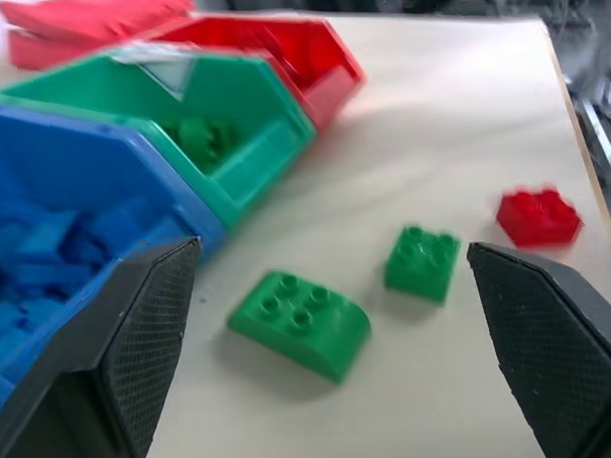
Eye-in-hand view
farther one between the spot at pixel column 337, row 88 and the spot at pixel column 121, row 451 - the spot at pixel column 337, row 88
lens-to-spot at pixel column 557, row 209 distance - 224 millimeters
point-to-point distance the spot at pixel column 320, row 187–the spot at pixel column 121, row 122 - 142 millimeters
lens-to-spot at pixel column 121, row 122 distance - 200 millimeters
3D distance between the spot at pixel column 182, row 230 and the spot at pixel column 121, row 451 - 135 millimeters
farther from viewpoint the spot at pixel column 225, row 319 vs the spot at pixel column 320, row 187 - the spot at pixel column 320, row 187
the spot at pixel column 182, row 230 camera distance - 191 millimeters
